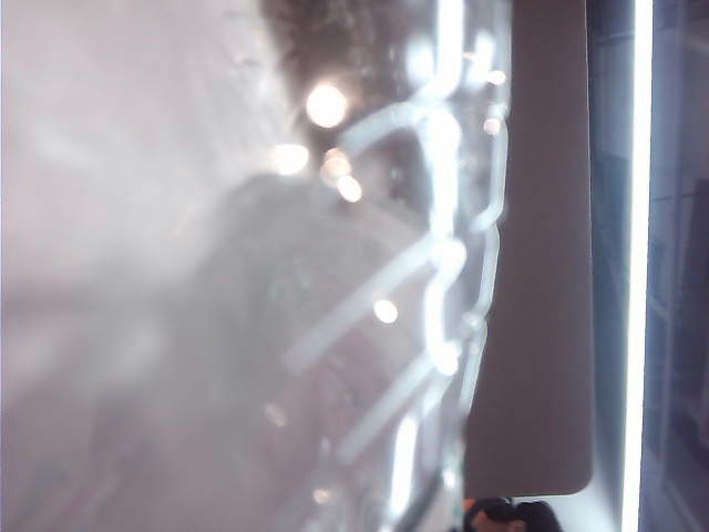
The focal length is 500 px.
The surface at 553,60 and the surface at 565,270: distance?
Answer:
around 226 mm
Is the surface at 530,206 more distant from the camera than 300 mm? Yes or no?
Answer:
yes
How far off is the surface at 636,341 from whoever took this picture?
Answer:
around 3259 mm
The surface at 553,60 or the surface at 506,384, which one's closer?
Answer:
the surface at 553,60
